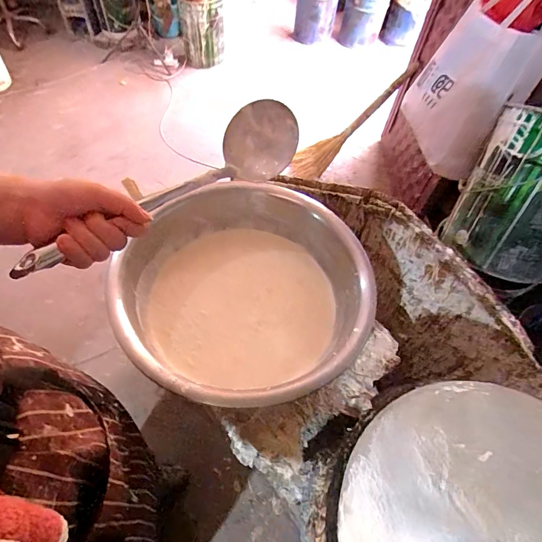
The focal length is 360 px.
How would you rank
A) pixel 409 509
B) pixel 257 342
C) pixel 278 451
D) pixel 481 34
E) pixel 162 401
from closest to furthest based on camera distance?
pixel 409 509 < pixel 278 451 < pixel 257 342 < pixel 481 34 < pixel 162 401

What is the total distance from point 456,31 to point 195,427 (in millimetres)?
1455

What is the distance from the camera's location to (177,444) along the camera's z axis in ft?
4.010

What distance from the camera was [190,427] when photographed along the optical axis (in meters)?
1.262

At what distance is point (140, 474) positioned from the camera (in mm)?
600

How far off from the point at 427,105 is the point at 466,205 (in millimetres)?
339

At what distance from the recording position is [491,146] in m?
0.967

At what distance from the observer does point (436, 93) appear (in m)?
1.131

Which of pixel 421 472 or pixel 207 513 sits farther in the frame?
pixel 207 513

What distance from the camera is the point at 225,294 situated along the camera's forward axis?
32.89 inches

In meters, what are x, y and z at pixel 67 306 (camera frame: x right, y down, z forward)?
(-0.867, 0.150, 1.466)

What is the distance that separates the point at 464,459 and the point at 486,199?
2.430 ft

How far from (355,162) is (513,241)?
4.141 ft

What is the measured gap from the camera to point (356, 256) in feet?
2.512

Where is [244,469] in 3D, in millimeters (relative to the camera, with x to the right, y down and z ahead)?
(-94, 676, 1187)

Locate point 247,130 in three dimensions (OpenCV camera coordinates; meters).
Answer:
(-0.031, -0.173, 0.461)

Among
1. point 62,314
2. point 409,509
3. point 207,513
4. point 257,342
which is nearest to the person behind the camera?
point 409,509

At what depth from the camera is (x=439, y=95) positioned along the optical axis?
112.6 centimetres

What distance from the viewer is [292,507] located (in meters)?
1.114

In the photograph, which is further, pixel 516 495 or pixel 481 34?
pixel 481 34

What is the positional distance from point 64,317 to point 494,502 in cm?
151.7

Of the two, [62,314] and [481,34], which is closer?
[481,34]

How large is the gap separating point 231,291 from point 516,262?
749 millimetres
